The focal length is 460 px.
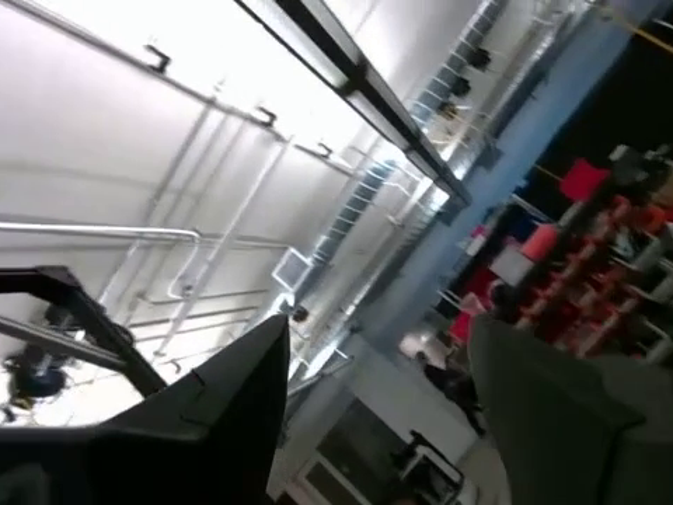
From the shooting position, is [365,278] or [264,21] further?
[365,278]

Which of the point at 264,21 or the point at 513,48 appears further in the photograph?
the point at 513,48

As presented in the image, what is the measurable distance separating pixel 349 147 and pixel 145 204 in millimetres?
1990

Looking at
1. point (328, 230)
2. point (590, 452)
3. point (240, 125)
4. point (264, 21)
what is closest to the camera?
point (590, 452)

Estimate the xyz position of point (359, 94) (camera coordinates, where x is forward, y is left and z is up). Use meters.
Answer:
(2.174, -0.110, 0.751)

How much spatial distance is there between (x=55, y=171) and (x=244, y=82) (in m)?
1.158

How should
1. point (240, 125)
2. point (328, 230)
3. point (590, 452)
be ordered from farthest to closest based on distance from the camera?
point (328, 230)
point (240, 125)
point (590, 452)

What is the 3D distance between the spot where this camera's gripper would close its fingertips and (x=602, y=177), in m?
2.118

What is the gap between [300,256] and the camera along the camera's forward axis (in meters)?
4.204

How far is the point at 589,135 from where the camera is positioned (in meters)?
4.360

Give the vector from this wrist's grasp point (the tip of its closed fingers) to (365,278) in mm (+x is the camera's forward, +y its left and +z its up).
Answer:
(5222, -325, -284)

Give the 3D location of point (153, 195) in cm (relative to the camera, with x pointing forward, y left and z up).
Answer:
(273.9, 110.4, 34.2)

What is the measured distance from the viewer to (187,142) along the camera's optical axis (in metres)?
2.679

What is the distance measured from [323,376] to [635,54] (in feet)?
15.368

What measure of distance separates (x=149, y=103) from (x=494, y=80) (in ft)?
11.853

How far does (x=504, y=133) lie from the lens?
4.837 metres

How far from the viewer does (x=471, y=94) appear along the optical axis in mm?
4721

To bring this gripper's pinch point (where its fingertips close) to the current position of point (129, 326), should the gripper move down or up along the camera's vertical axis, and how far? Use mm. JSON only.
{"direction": "down", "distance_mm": 522}

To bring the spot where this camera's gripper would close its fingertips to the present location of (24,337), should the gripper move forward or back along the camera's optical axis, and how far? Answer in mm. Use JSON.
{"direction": "forward", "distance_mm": 557}

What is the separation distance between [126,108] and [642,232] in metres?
2.394

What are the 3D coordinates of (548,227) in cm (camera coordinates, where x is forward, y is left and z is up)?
(201.0, -93.7, 10.8)

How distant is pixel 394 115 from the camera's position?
259.7 centimetres

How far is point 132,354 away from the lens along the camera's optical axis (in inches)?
29.11

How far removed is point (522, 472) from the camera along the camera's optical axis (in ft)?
0.269

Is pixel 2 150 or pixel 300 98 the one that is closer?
pixel 2 150

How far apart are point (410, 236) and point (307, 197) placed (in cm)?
161.2

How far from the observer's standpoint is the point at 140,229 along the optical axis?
8.869 feet
